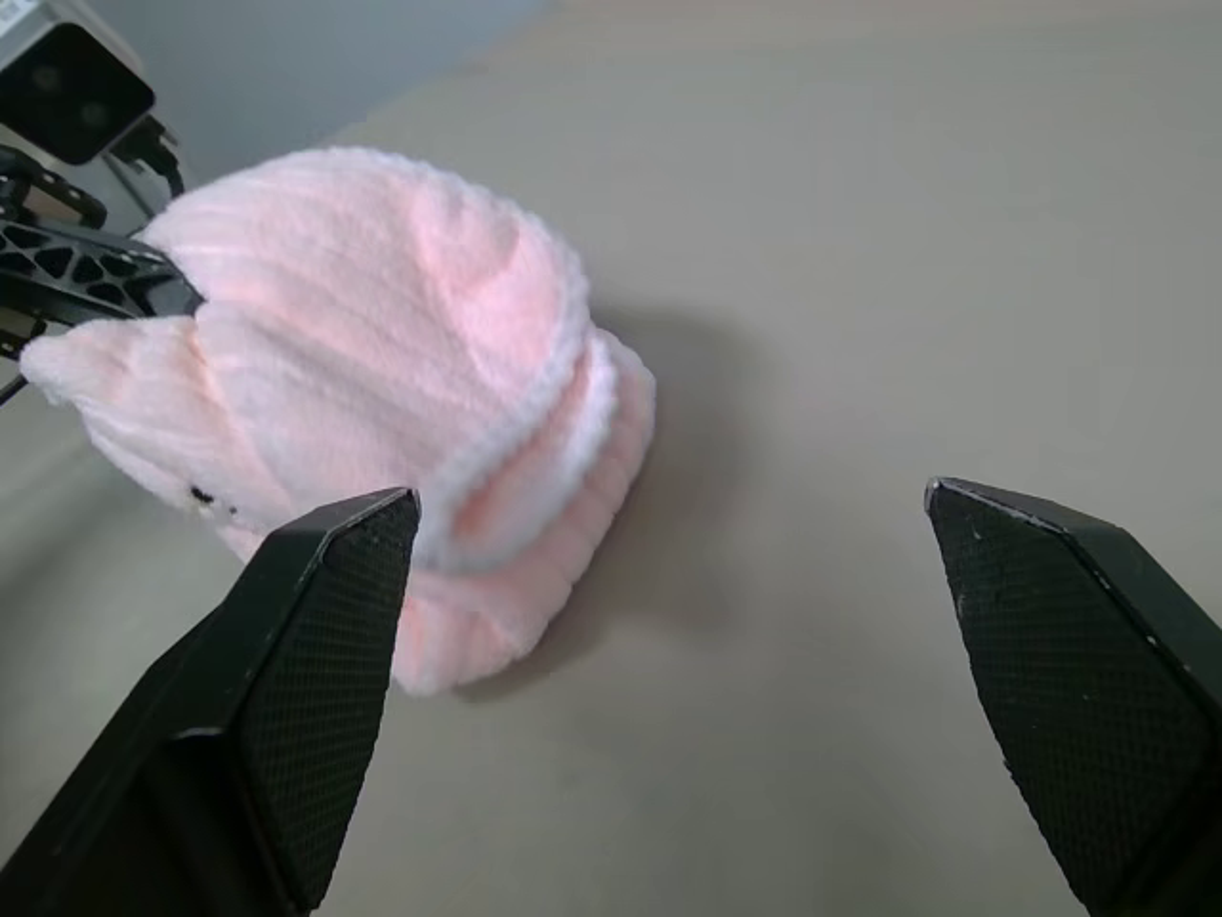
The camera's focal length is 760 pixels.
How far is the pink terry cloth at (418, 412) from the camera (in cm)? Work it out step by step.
Actual size ≈ 14.8 cm
Opposite edges: (162, 214), (594, 548)
Size in pixels = √((594 − 162)² + (548 − 214)²) = 546 px
Distance from the camera = focal length × actual size ÷ size in pixels = 760 × 14.8 ÷ 546 = 20.6 cm
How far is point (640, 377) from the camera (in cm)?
22.3
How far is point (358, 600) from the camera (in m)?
0.080
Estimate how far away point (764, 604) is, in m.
0.179
